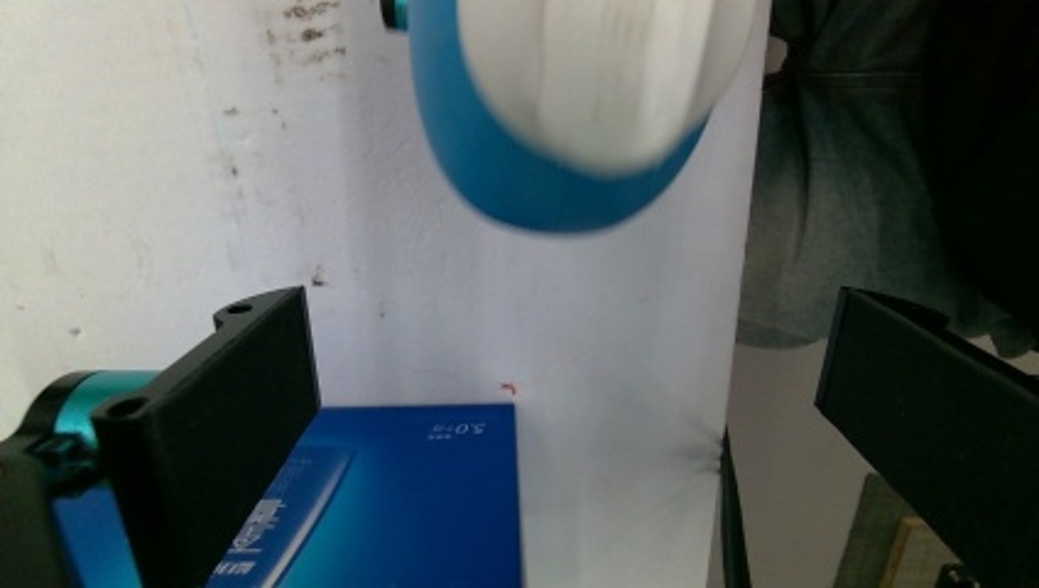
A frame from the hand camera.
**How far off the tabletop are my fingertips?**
about 0.202 metres

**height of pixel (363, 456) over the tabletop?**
about 0.054 metres

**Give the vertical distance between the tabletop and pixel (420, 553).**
about 0.124 metres

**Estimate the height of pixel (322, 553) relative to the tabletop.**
about 0.123 metres

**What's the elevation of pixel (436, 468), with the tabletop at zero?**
about 0.066 metres

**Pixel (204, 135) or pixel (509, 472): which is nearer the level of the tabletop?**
pixel (204, 135)

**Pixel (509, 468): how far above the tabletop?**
about 0.068 metres

